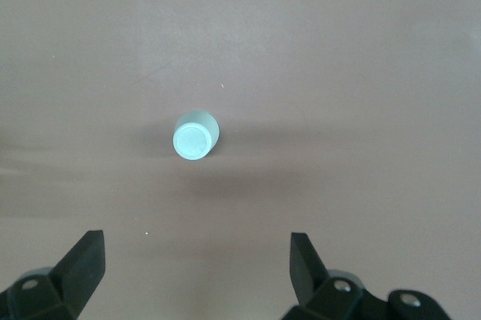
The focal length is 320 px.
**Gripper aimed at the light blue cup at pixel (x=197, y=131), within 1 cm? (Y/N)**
N

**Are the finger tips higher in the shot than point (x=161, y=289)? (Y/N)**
Y

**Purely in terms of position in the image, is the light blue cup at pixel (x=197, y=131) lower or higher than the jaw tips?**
higher

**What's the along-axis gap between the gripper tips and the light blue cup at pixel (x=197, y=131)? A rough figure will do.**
30 cm

